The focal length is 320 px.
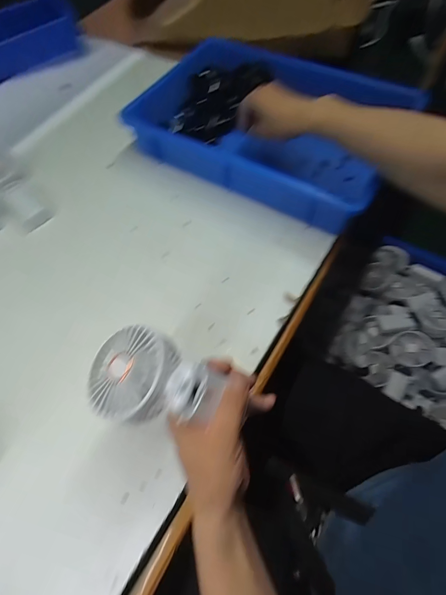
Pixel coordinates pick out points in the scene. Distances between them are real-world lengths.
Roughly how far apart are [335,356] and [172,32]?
3.117 ft

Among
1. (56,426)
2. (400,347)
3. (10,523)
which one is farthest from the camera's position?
(400,347)

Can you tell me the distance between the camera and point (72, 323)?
0.558m

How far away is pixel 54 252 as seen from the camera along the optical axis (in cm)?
55.4

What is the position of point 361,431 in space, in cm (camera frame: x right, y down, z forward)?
(23.6, 22.7, 55.1)

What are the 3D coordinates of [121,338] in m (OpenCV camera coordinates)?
(-0.098, 0.039, 0.311)

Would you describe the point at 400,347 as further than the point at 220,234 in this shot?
Yes

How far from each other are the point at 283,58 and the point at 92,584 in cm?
83.6

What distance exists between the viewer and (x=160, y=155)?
57.9 cm

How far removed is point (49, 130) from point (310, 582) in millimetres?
1174

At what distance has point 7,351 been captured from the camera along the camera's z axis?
21.16 inches

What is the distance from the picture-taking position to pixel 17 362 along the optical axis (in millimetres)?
541

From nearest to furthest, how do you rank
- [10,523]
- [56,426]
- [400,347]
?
[10,523] → [56,426] → [400,347]

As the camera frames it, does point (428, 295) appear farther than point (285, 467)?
Yes

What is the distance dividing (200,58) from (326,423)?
0.749 metres

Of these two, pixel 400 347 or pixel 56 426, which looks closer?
pixel 56 426

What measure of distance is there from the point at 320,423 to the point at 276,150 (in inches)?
19.13

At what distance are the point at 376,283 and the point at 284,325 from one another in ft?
1.936

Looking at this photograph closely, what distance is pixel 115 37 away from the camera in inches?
38.74

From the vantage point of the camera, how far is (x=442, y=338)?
0.841 metres

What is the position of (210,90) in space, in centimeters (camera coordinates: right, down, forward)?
(-2.4, -41.4, 64.9)

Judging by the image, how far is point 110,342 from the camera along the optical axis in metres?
0.315

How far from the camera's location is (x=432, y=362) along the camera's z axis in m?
0.841
